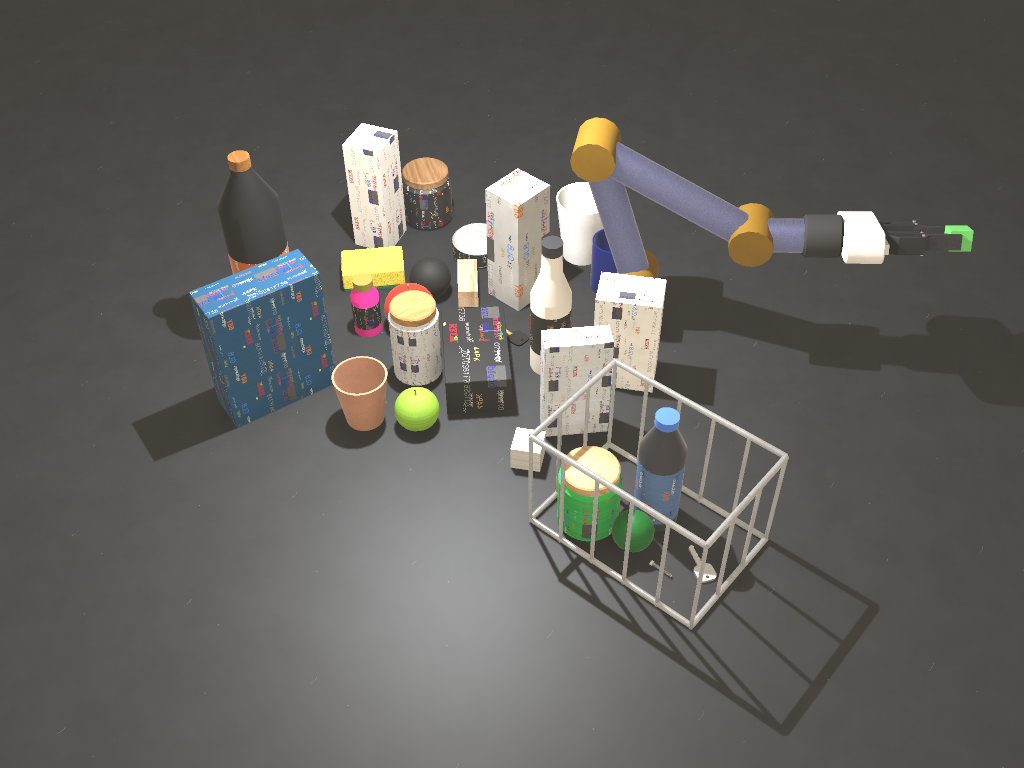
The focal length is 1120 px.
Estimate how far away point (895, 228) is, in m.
1.559
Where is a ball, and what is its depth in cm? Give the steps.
Position in the image: (431, 275)
Edges: (415, 264), (448, 286)
Span in the image = √((448 − 415)² + (286 − 264)²) = 40 px
True span ≈ 6.3 cm
Depth = focal length × true span ÷ span in the image = 1120 × 6.3 ÷ 40 = 176.4 cm
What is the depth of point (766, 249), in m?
1.549
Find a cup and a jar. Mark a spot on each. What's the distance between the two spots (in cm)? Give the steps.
Cup: at (360, 381), depth ≈ 162.1 cm
Jar: at (427, 193), depth ≈ 188.4 cm
Gap in the image plane ≈ 32.5 cm
Depth gap = 188.4 − 162.1 = 26.3 cm
Total distance = √(gap in the image plane² + depth gap²) = √(32.5² + 26.3²) = 41.8 cm
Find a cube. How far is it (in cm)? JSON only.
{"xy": [522, 450], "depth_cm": 153.0}
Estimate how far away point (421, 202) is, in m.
1.896
